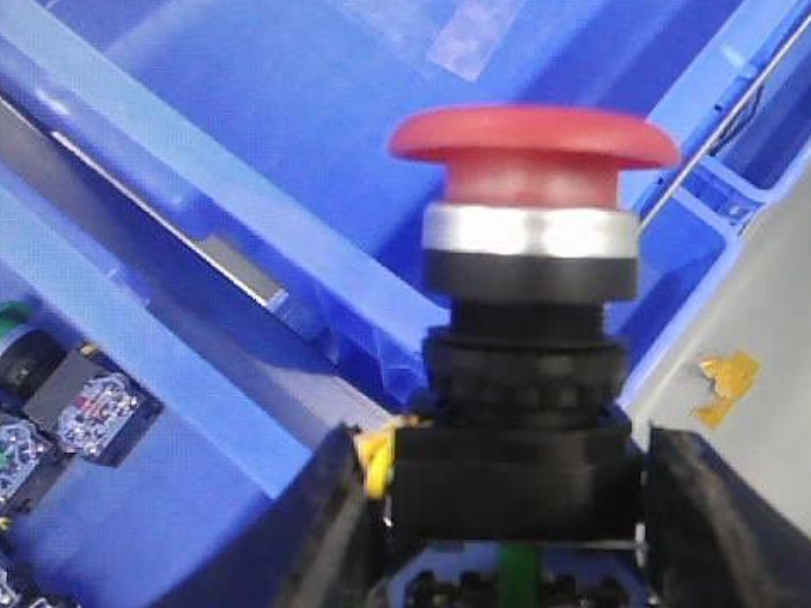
Physically, the red-capped button is about 4 cm in length.
In camera coordinates, the red-capped button has a depth of 11 cm.
